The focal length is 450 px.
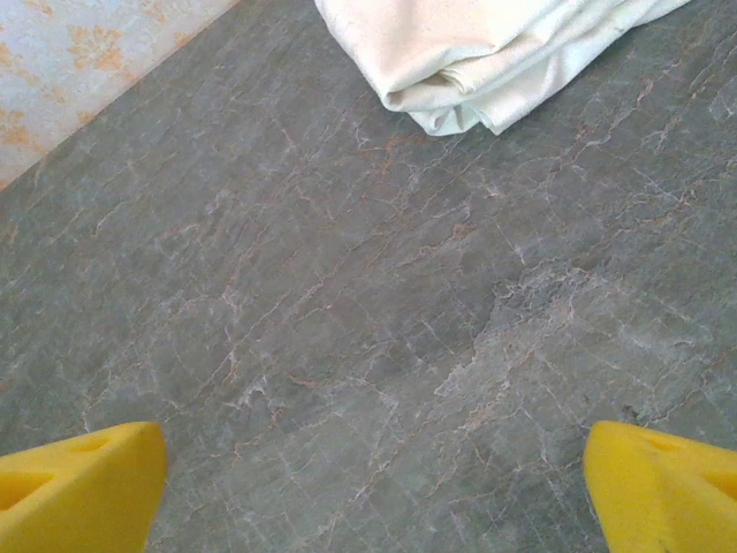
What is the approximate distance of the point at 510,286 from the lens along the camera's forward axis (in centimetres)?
23.5

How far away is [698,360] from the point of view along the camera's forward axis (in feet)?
0.627

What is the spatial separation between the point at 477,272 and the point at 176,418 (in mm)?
216

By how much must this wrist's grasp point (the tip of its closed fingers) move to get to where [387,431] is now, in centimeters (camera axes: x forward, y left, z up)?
(14.3, -0.7, -4.8)

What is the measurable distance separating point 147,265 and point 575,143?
0.320m

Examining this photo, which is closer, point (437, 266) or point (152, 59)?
point (437, 266)

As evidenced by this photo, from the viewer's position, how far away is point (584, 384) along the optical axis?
206 mm

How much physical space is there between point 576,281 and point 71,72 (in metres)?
0.512

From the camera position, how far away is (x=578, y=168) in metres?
0.241

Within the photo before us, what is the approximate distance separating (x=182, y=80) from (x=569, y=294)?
0.399m

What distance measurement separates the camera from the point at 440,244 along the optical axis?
259 mm

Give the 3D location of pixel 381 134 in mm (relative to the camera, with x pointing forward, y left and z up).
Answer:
(305, -6, 94)

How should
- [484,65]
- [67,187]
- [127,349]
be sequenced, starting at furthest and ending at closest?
[67,187]
[127,349]
[484,65]

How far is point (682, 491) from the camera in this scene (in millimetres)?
65

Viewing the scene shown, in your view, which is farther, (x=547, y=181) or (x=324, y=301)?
(x=324, y=301)

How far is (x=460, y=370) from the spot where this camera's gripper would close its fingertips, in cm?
14.6

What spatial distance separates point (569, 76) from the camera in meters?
0.254

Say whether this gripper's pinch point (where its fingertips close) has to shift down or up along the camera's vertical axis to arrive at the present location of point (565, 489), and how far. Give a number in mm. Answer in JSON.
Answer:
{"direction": "down", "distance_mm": 59}

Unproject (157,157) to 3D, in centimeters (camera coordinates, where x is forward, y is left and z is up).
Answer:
(40.4, 19.5, 10.4)

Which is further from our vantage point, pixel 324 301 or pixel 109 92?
pixel 109 92

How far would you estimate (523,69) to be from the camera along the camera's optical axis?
0.241 metres

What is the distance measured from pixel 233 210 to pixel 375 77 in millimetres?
163

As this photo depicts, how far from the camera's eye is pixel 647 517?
0.074m

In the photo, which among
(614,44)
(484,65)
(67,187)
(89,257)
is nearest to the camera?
(484,65)

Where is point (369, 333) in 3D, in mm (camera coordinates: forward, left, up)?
(259, 2, -35)

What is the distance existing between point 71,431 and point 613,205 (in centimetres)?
39.3

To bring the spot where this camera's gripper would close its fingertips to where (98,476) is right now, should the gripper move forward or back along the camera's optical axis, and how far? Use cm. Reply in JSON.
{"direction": "back", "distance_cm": 2.1}
